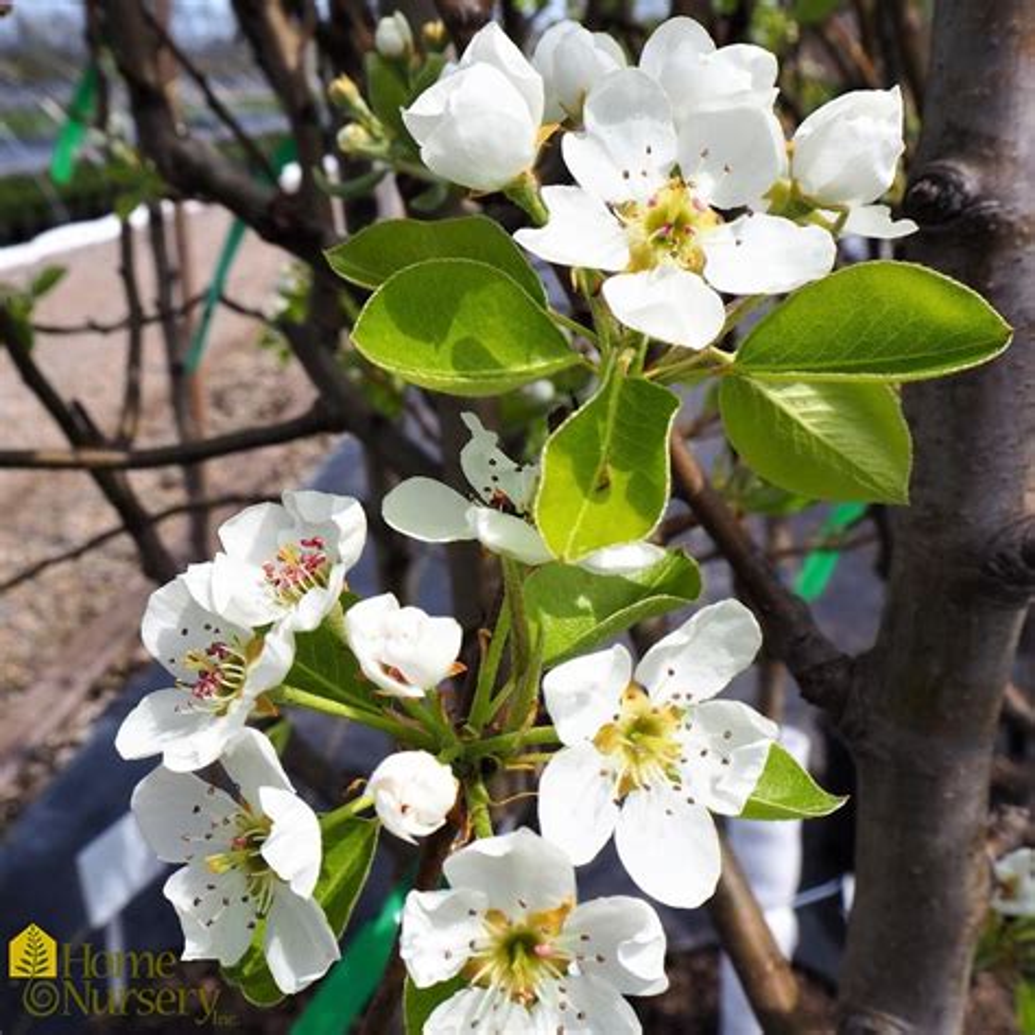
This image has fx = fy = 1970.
(1) Teleop here, how wide is the white pear blossom seen at 673,210 so I can set the jaws?
Solution: About 3.4 centimetres, judging by the image.
(2) Say how far the branch seen at 767,592 is from the flower cluster seen at 667,167.
Solution: Roughly 11.2 centimetres.
(3) how long the flower cluster seen at 667,167 in real life
Solution: Roughly 6.5 centimetres.
(4) I'm trying to tell which is farther from the camera, the branch seen at 767,592 or the flower cluster seen at 667,167.
Solution: Farther: the branch
(5) What's the end-to-end length of the green leaf seen at 874,328?
Solution: I'd put the green leaf seen at 874,328 at 3.2 centimetres.
